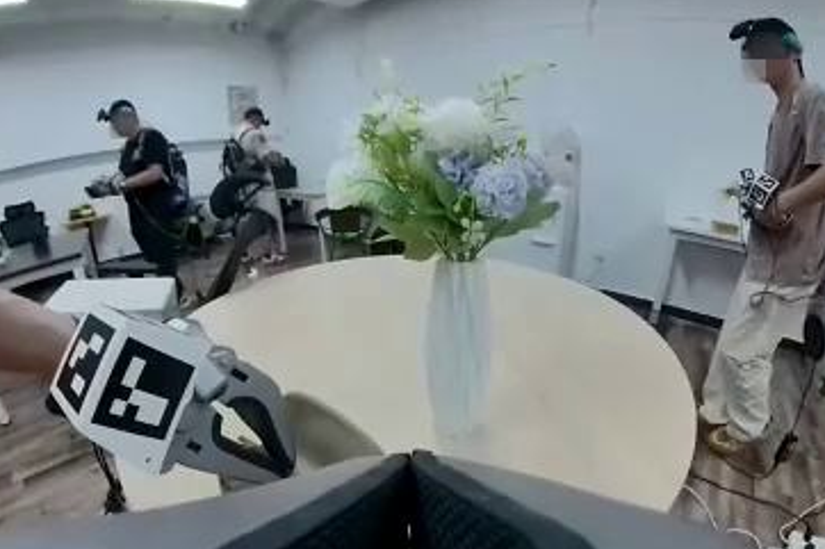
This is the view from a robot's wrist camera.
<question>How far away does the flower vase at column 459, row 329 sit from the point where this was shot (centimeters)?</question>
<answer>about 32.8 centimeters</answer>
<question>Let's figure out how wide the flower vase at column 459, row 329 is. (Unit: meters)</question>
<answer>about 0.063 meters</answer>
